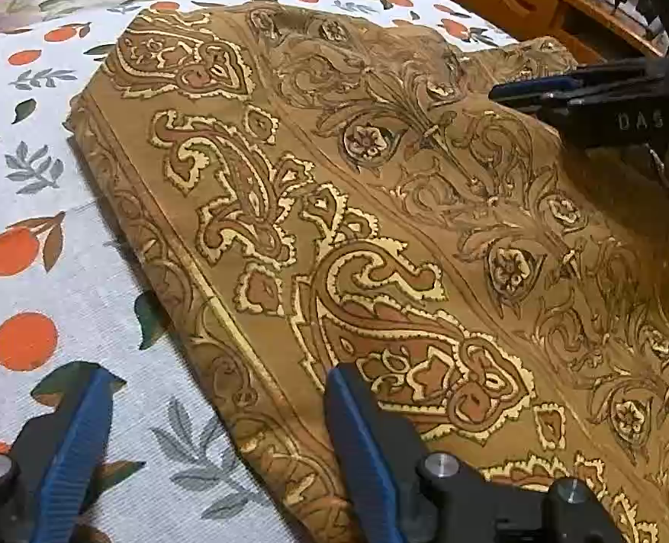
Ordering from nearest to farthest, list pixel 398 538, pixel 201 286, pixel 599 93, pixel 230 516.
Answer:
pixel 398 538
pixel 230 516
pixel 201 286
pixel 599 93

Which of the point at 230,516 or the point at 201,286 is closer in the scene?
the point at 230,516

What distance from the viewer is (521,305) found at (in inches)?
5.84

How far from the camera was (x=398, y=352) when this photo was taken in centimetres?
12.6

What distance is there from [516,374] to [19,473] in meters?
0.13

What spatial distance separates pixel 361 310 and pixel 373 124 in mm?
82

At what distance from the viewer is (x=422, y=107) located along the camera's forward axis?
18.2cm

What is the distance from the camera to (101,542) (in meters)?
0.09

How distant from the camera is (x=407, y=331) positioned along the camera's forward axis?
0.425 feet

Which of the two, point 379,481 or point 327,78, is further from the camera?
point 327,78

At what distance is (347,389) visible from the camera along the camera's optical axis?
10.7 centimetres

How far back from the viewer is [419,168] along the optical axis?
0.17 m

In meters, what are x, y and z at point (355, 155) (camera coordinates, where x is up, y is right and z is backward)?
(0.042, 0.009, -0.170)

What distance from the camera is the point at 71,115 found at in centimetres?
16.9

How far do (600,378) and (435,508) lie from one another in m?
0.10

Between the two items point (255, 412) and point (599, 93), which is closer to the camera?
point (255, 412)

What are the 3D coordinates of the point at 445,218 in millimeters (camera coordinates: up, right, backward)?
(18, 39, -161)

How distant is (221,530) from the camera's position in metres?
0.10

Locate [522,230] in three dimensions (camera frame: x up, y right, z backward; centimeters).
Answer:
(1.4, 6.9, -16.2)

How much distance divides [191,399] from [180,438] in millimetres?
12

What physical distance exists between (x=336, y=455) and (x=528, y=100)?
0.18 meters

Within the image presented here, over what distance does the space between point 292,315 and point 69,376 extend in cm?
6.7

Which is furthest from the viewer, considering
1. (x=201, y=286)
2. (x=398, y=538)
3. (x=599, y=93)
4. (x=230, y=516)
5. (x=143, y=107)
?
(x=599, y=93)
